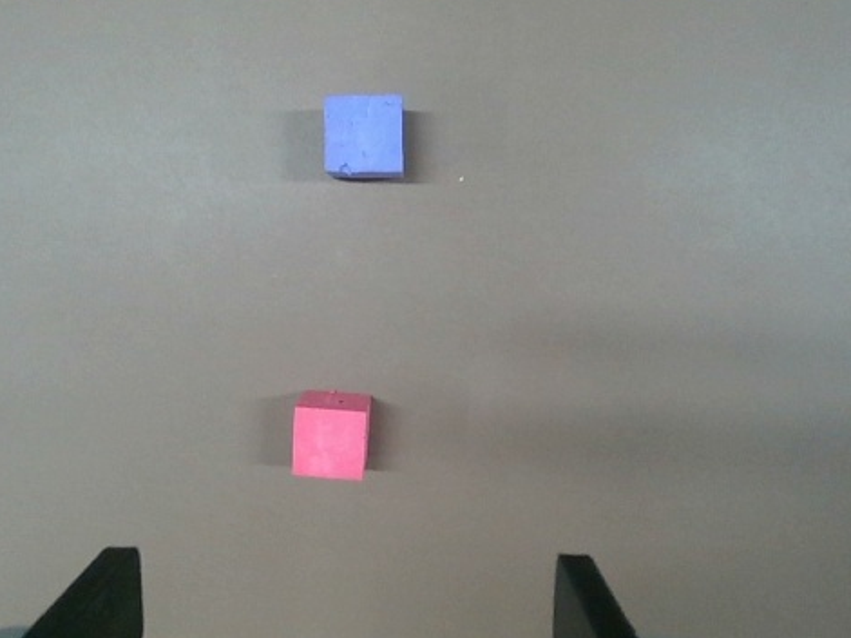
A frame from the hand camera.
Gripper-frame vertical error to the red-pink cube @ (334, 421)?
Down by 5.0 centimetres.

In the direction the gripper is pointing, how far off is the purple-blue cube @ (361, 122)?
39.9 centimetres.

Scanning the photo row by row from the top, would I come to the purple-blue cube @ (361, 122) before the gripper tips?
Yes.

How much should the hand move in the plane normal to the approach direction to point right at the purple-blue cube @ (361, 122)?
Left by 1.5 centimetres, up by 18.8 centimetres.

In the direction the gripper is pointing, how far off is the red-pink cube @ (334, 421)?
41.1 centimetres.

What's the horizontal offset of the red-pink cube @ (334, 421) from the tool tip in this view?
Left by 3.9 centimetres.

